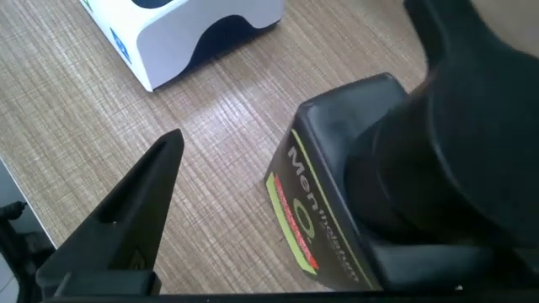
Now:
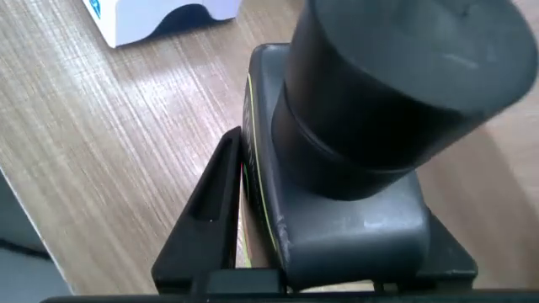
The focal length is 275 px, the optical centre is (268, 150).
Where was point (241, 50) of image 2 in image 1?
[293, 54]
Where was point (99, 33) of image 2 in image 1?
[136, 79]
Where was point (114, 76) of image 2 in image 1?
[158, 123]
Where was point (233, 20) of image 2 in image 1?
[279, 23]
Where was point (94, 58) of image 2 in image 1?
[135, 108]
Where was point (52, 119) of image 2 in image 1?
[101, 186]
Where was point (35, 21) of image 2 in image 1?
[75, 83]
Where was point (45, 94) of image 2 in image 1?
[91, 160]
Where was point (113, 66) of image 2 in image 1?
[155, 112]
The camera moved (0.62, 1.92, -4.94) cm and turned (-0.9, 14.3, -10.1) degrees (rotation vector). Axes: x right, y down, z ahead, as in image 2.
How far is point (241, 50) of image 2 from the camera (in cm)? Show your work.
In image 1: (293, 54)
Lens distortion: small
With the camera's turn undone = (293, 54) rotated by (0.9, -14.3, 10.1) degrees = (241, 49)
Disparity in y = 49 − 50 = -1 px, too small to triangulate
Estimated depth ≈ 25.8 cm
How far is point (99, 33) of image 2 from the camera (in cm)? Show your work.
In image 1: (136, 79)
Lens distortion: small
With the camera's turn undone = (136, 79) rotated by (0.9, -14.3, 10.1) degrees = (56, 29)
Disparity in x = 56 − 99 = -43 px
Pixels from centre = 56 − 268 = -212 px
Depth = (focal length × move right − pixels from centre × move ahead) / disparity = (275 × 0.62 − (-212) × (-4.94)) / (-43) = (170.5 − 1047.28) / (-43) = -876.78 / (-43) = 20.4 cm
